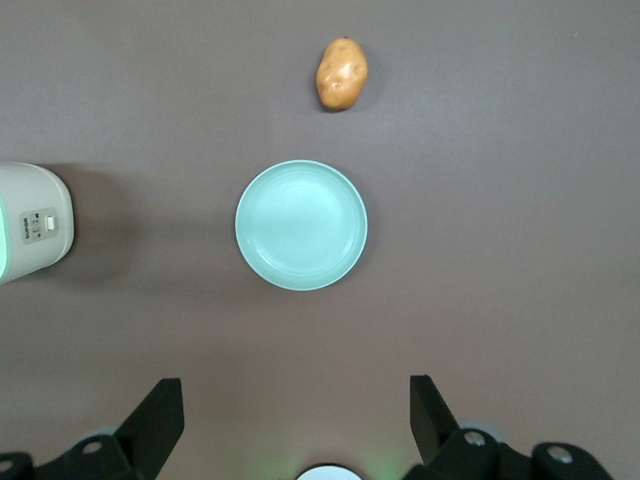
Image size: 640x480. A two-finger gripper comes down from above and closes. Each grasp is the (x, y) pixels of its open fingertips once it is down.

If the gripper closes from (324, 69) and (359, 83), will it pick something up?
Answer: No

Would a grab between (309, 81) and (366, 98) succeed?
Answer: Yes

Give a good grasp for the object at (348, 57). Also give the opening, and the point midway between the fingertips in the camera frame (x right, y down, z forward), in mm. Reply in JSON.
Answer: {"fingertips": [[313, 64], [370, 88]], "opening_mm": 86, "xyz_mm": [25, -229, 536]}

